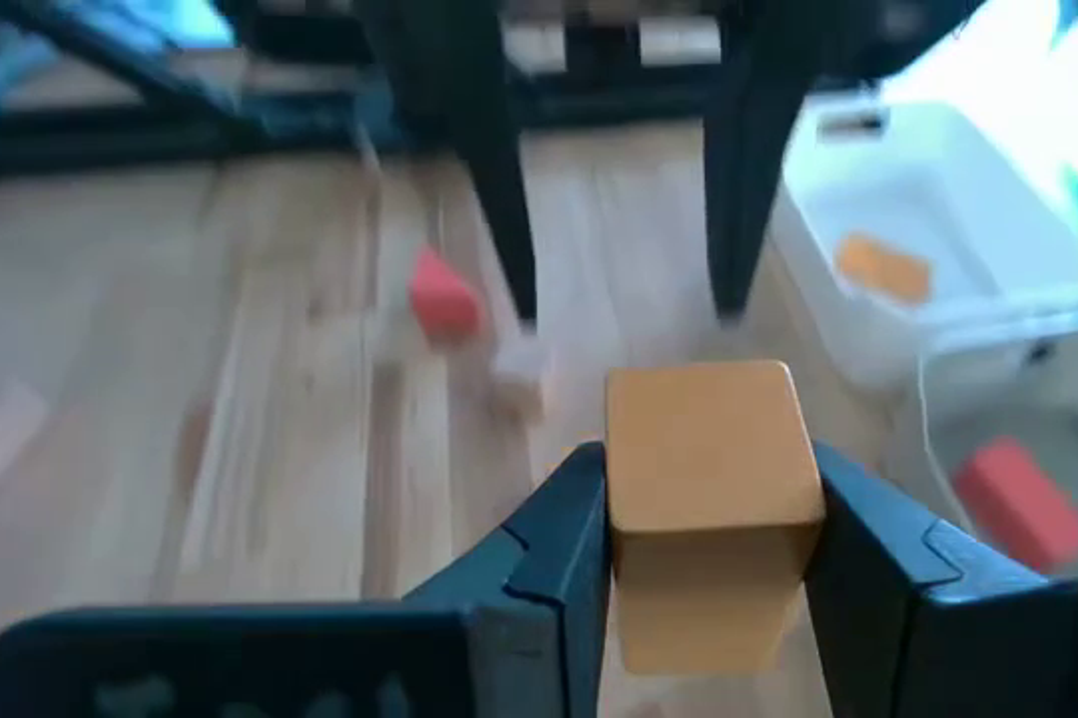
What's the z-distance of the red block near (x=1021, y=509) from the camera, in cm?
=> Maybe 32 cm.
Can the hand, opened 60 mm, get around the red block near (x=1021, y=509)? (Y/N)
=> Y.
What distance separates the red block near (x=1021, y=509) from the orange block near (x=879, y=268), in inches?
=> Somewhere around 7 in.
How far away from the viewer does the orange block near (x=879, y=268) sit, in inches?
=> Maybe 18 in.
